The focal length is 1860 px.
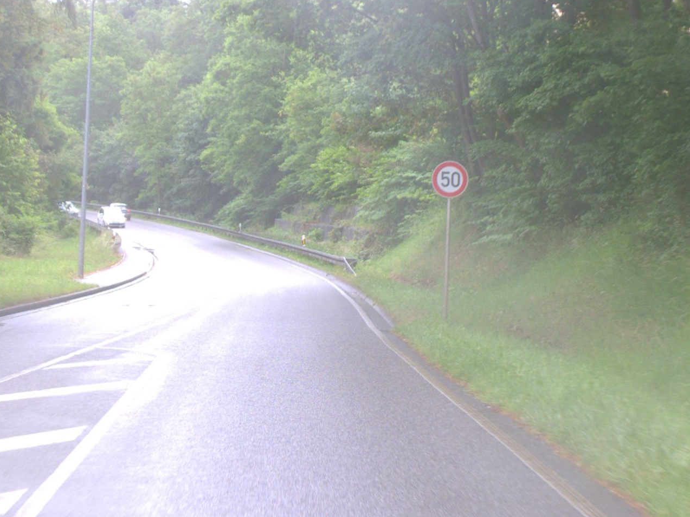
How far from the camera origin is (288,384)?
19.0 metres

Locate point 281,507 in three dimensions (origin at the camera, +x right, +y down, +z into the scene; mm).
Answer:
(-349, 1361, 10199)

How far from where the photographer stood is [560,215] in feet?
159

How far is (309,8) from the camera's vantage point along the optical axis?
56.1 metres

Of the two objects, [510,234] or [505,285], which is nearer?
[505,285]

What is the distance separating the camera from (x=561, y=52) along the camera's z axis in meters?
44.2

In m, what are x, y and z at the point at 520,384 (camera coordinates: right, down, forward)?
(1.66, 1.19, 17.61)

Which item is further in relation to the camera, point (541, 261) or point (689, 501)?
point (541, 261)

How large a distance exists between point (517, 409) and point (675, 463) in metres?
5.26

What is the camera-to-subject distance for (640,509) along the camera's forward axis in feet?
34.3

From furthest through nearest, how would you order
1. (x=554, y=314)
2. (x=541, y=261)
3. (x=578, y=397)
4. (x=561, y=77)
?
(x=541, y=261) → (x=561, y=77) → (x=554, y=314) → (x=578, y=397)

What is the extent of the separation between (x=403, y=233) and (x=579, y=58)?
3064cm

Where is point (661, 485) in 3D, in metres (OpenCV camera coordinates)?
(1.80, 1.29, 10.64)

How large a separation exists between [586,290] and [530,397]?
65.1 ft

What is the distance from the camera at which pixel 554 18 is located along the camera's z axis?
159 feet

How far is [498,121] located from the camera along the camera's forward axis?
54.0m

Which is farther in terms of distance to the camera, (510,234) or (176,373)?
(510,234)

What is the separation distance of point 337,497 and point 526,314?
25.9 m

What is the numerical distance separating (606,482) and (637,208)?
3138cm

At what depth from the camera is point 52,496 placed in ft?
34.6

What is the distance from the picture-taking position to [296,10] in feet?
185

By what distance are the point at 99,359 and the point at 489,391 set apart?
18.8 ft

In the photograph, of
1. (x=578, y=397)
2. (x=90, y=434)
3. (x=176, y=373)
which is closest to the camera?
(x=90, y=434)
